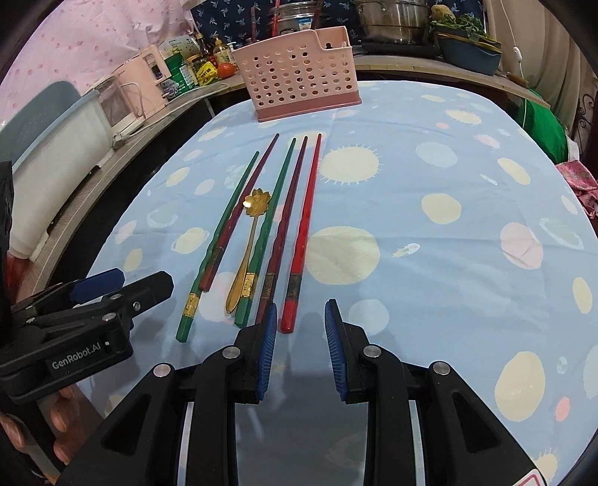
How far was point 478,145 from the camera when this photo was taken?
19.8 cm

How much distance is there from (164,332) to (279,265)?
0.11 m

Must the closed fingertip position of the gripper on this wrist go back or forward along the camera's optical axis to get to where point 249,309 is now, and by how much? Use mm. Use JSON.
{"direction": "forward", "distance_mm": 23}

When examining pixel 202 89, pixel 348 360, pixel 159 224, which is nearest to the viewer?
pixel 348 360

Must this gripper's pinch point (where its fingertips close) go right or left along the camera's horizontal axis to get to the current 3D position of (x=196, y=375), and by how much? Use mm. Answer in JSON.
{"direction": "left", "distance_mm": 40}

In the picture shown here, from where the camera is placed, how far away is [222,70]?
0.69 metres

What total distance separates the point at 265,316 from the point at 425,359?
3.63 inches

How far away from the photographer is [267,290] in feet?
0.51

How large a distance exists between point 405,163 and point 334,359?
197mm

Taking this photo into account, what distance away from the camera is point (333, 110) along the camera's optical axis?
0.32 m

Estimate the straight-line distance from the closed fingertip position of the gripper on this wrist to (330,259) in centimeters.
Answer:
4.9

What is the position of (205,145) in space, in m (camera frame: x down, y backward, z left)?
(-0.190, -0.361, 0.171)

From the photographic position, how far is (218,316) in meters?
0.16

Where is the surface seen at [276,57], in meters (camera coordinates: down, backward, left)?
(-0.298, -0.261, 0.038)

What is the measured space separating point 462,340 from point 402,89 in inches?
18.29

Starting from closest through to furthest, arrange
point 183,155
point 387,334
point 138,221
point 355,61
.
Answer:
point 387,334
point 138,221
point 183,155
point 355,61

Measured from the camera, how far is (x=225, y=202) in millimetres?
235

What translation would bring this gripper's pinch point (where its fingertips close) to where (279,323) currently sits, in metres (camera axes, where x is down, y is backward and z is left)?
(0.010, -0.014, 0.015)

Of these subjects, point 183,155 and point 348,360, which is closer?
point 348,360

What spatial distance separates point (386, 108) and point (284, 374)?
0.37 metres

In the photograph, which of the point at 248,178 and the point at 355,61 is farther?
the point at 355,61

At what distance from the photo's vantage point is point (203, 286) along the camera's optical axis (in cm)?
17.1

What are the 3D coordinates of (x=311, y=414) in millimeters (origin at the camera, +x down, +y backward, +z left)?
(90, -105, -6)

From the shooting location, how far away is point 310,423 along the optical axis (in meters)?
0.10

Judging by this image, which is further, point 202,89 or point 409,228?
point 202,89

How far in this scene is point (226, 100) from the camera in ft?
2.25

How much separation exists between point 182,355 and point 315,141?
0.881ft
